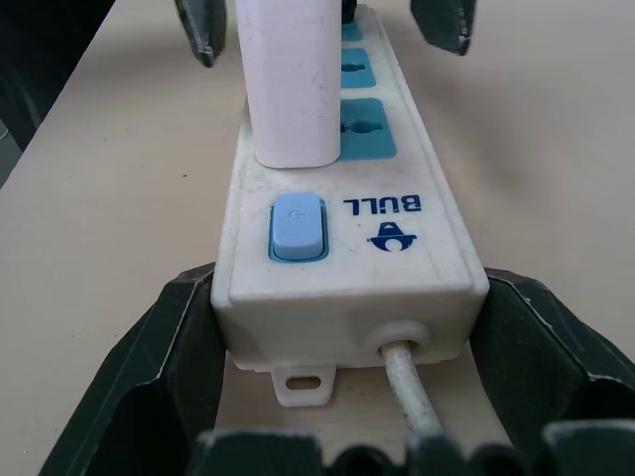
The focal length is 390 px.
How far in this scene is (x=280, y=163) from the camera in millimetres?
100

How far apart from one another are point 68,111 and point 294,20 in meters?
0.17

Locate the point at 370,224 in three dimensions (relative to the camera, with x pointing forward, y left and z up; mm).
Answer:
(86, -13, 3)

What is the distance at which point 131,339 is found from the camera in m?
0.06

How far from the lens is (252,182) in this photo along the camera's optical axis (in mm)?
99

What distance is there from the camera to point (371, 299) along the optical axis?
7.6cm

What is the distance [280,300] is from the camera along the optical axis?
7.5 centimetres

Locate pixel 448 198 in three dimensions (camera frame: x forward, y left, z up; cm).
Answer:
(9.3, -3.2, 0.9)

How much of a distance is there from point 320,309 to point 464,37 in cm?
9.2

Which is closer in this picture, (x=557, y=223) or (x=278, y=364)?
(x=278, y=364)

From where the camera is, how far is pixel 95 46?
0.25 metres

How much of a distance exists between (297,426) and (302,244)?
1.89 inches

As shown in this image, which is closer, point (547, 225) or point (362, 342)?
point (362, 342)

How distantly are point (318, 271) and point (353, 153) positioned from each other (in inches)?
1.56

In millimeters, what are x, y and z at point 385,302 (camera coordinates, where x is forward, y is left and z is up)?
(76, -14, -13)

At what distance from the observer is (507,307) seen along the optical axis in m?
0.07

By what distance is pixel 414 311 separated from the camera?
0.256ft

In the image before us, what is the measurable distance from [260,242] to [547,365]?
58 millimetres

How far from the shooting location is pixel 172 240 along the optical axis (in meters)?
0.14

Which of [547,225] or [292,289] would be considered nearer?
[292,289]

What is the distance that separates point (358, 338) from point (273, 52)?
63 millimetres
